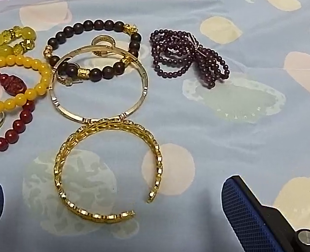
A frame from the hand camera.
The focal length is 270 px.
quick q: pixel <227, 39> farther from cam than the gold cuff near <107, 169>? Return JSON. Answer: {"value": true}
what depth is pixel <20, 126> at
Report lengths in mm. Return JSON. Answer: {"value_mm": 145}
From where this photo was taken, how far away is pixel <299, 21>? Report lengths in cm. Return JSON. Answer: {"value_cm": 22.7}
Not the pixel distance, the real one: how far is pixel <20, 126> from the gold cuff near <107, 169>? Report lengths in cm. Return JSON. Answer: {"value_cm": 5.8}
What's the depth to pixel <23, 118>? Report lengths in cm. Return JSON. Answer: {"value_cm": 14.8}
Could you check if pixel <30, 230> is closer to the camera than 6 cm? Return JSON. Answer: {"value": false}
